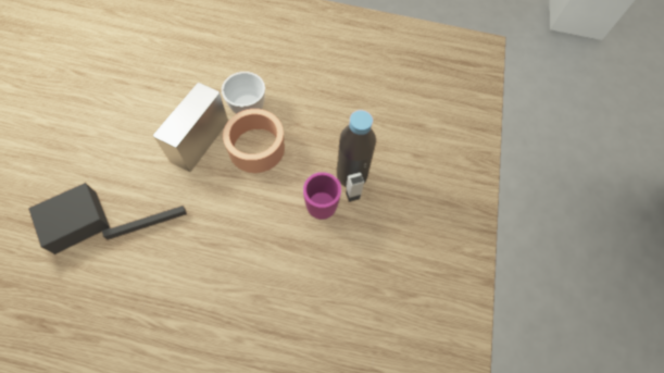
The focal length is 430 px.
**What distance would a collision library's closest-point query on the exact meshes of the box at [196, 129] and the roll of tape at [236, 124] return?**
23mm

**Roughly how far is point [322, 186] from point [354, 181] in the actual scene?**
66mm

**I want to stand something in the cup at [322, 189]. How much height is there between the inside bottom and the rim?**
60mm

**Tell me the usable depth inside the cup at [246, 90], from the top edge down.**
51mm

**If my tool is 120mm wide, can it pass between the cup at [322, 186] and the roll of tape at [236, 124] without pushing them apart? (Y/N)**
N

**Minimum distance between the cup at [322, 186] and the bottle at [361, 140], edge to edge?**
20mm

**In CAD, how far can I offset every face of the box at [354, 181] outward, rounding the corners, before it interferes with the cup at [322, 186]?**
14mm

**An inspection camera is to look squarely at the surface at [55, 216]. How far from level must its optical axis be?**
90 deg

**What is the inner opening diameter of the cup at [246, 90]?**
66mm

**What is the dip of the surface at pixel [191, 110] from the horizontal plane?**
0 deg

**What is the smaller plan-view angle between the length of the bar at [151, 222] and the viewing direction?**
65 deg

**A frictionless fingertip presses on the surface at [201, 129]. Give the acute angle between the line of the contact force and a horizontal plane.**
0 deg

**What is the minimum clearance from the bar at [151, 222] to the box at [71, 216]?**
7mm

